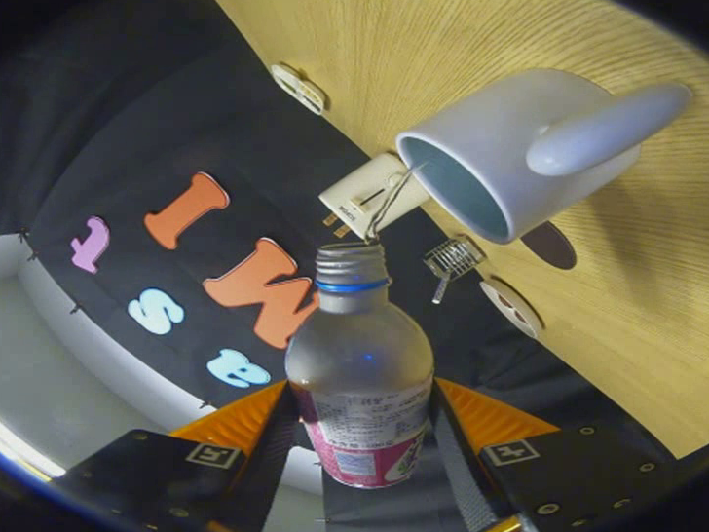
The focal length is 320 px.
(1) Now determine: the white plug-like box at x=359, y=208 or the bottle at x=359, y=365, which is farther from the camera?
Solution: The white plug-like box lies farther out.
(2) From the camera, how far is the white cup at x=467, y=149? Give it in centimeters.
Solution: Depth: 9.7 centimeters.
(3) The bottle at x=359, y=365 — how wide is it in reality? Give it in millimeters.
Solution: Somewhere near 58 millimeters.
